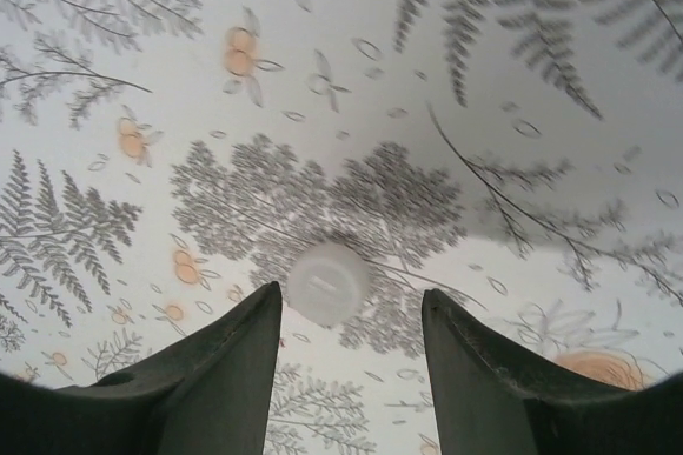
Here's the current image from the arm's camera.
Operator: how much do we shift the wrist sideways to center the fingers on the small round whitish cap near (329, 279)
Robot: 0.4 inches to the left
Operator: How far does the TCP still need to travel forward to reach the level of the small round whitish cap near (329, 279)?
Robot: 1.2 inches
